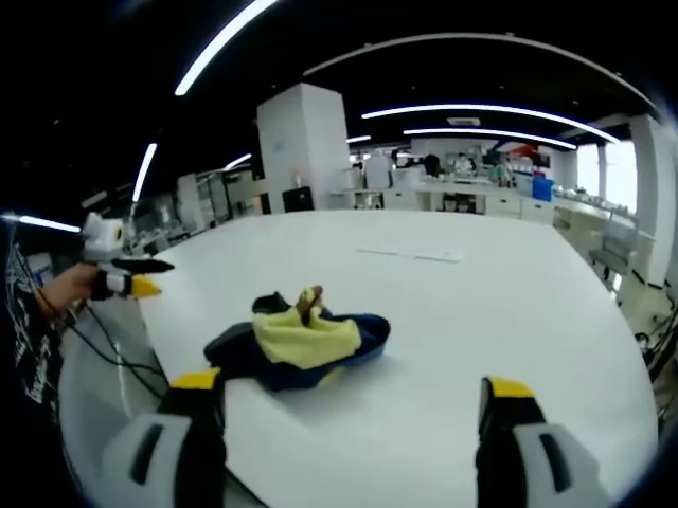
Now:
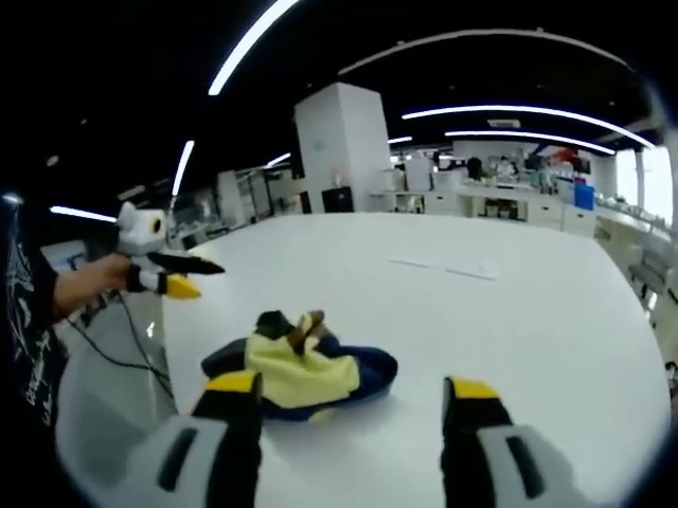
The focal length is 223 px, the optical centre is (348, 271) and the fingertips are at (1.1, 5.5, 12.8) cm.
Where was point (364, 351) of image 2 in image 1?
[359, 317]
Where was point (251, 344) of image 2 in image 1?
[261, 318]
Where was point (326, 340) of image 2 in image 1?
[325, 311]
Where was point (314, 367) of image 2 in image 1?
[325, 329]
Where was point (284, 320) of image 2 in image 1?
[282, 300]
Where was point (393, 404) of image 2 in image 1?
[390, 360]
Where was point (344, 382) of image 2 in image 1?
[351, 340]
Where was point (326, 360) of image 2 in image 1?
[333, 323]
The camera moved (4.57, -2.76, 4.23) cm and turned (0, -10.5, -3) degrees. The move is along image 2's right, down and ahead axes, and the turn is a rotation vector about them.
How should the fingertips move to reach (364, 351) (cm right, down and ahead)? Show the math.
In image 1: (359, 317)
Lens distortion: small
With the camera's turn undone = (359, 317) rotated by (0, 10.5, 3) degrees = (398, 320)
Disparity in x = 398 - 364 = 34 px
Pixels from centre = 398 - 348 = 50 px
Depth = (focal length · move right - pixels from centre · move ahead) / disparity = (223 · 4.57 - 50 · 4.23) / 34 = (1019.11 - 211.5) / 34 = 807.61 / 34 = 23.8 cm
Right of the camera ≈ 1.8 cm
Down from the camera ≈ 9.0 cm
From the fingertips = (right, down, depth) - fingertips = (1.8, 9.0, 23.8) - (1.1, 5.5, 12.8) = (0.7, 3.5, 11.0) cm
Between the fingers? no
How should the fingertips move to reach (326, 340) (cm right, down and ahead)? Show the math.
In image 1: (325, 311)
Lens distortion: small
With the camera's turn undone = (325, 311) rotated by (0, 10.5, 3) degrees = (364, 311)
Disparity in x = 364 - 326 = 38 px
Pixels from centre = 364 - 348 = 16 px
Depth = (focal length · move right - pixels from centre · move ahead) / disparity = (223 · 4.57 - 16 · 4.23) / 38 = (1019.11 - 67.68) / 38 = 951.43 / 38 = 25.0 cm
Right of the camera ≈ -2.5 cm
Down from the camera ≈ 8.0 cm
From the fingertips = (right, down, depth) - fingertips = (-2.5, 8.0, 25.0) - (1.1, 5.5, 12.8) = (-3.6, 2.5, 12.2) cm
Between the fingers? no
